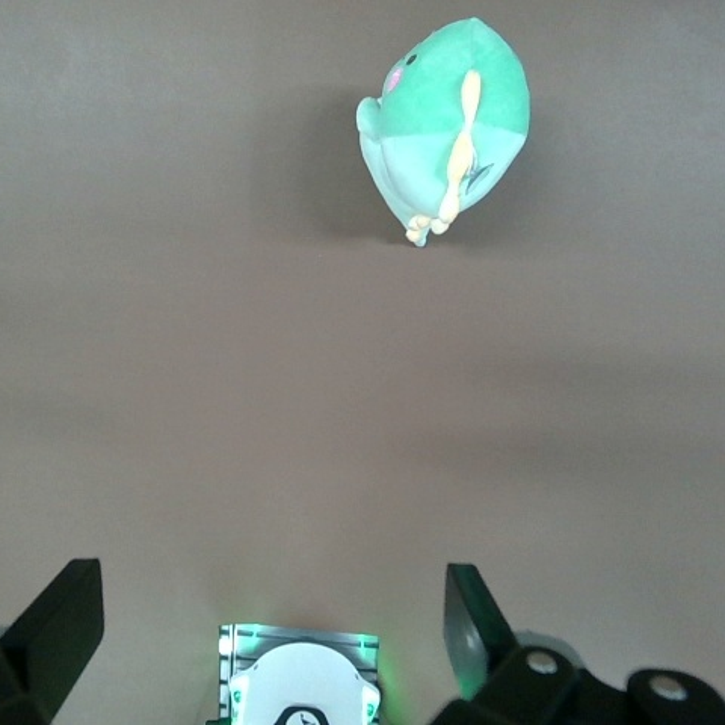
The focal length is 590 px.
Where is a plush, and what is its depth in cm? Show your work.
Position in the image: (443, 132)
Opposite edges: (393, 67), (495, 183)
Apparent span = sqrt((495 - 393)**2 + (183 - 67)**2) = 154 px
Physical span ~ 10.7 cm
Depth = focal length * physical span / apparent span = 590 * 10.7 / 154 = 41.0 cm
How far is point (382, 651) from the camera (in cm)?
71.4
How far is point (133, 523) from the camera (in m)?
0.678
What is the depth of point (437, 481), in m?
0.646
